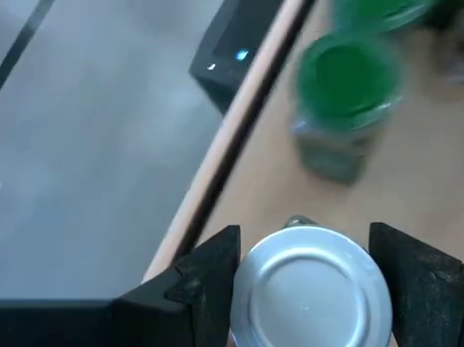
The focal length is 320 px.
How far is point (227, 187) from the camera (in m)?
0.23
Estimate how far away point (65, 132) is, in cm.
124.3
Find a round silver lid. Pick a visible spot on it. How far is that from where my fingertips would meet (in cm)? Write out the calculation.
Where the fingertips would meet: at (302, 238), depth ≈ 11.0 cm
Round silver lid: at (312, 308), depth ≈ 8.7 cm
Ahead = object depth - fingertip depth = 8.7 - 11.0 = -2.3 cm
Right of the fingertips ≈ 0.0 cm
Down from the fingertips ≈ 1.5 cm
Distance = √(ahead² + right² + down²) = √((-2.3)² + 0.0² + 1.5²) = 2.7 cm
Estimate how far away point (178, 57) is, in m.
1.23
